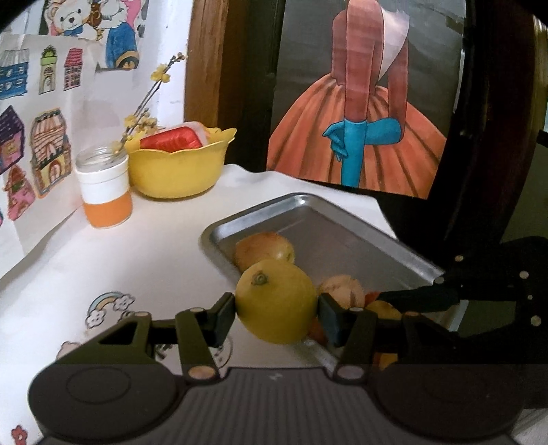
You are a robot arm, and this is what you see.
- object width the big yellow fruit at (276, 299): 2.1 in
- far object the orange-and-white jar at (101, 170) vs the big yellow fruit at (276, 299): The orange-and-white jar
- Euclidean the big yellow fruit at (276, 299)–the orange-and-white jar at (101, 170): 11.0 in
